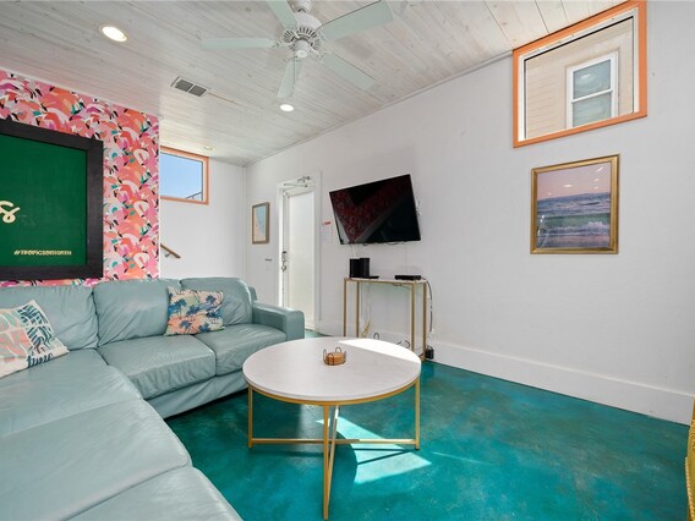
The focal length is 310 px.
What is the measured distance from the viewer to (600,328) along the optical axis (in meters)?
2.21

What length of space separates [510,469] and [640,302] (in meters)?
1.48

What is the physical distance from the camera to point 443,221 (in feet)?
9.93

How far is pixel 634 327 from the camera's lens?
6.83ft

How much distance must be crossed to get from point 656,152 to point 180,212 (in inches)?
212

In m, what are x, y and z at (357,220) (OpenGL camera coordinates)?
(0.12, 0.45, -3.58)

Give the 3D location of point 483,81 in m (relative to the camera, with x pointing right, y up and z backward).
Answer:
(1.20, 1.57, -2.73)

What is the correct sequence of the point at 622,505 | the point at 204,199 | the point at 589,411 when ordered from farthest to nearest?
the point at 204,199 → the point at 589,411 → the point at 622,505

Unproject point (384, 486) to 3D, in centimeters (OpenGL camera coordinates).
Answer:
(17, -101, -140)

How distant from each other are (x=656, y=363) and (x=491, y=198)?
1.60m

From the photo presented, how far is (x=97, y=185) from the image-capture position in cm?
325

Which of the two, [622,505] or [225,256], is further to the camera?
[225,256]

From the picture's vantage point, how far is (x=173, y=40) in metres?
2.44

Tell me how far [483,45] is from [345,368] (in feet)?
8.74

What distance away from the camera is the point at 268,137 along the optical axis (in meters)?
4.33

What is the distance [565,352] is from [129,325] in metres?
3.24

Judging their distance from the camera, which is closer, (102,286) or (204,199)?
(102,286)

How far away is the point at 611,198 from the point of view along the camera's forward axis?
2141mm

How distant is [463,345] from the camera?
9.46 feet

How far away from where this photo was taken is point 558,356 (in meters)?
2.37

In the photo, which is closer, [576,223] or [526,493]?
[526,493]

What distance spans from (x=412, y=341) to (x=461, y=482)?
5.36ft

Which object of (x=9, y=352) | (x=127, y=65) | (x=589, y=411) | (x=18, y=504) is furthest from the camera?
(x=127, y=65)
